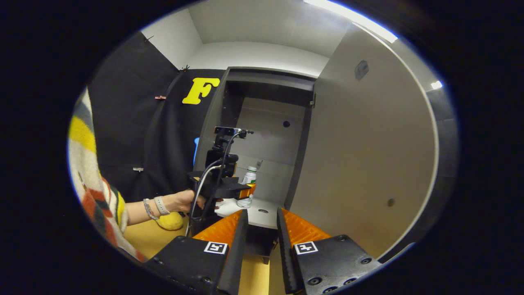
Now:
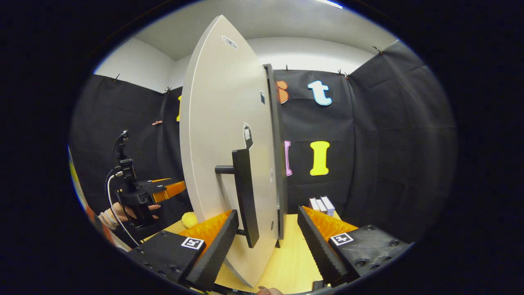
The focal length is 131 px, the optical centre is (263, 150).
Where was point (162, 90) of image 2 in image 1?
[179, 67]
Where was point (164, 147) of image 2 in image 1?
[157, 127]
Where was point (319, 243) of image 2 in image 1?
on the gripper
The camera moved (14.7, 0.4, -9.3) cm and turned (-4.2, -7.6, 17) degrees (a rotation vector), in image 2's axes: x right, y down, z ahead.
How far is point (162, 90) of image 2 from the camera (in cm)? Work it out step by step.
Same point in image 1: (179, 67)
Lens distortion: too large to triangulate
Depth ≈ 99.6 cm
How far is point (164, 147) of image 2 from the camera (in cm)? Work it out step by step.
Same point in image 1: (157, 127)
Lens distortion: too large to triangulate
Depth ≈ 90.8 cm
